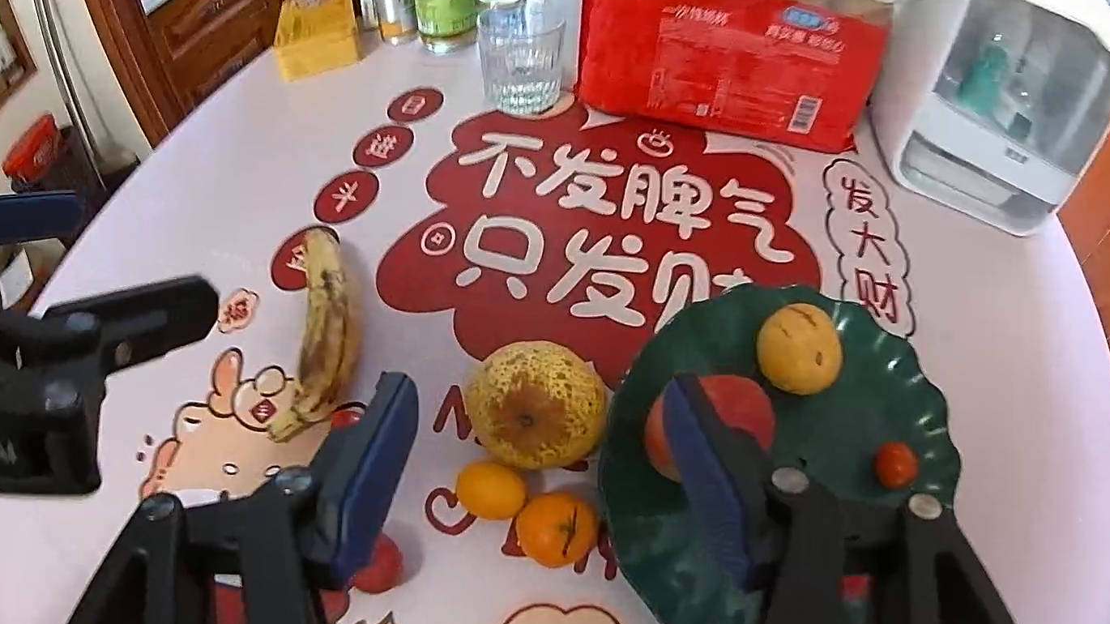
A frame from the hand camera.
Q: Suppose two grippers wait at opposite side edges of the image. Which one, right or left, has the shorter reach to the apple?
A: Right.
Q: Poking the yellow fruit at <800, 348> so it drifts toward the rough yellow melon: right or left side, as the camera sees it?
A: Right.
Q: Does a push to the right in the image carry the rough yellow melon toward or away from the small tomato at <895, 463>?
A: Toward.
Q: Panning which way, right or left, would be sensible if you want the apple centred in the shot?
A: Right.
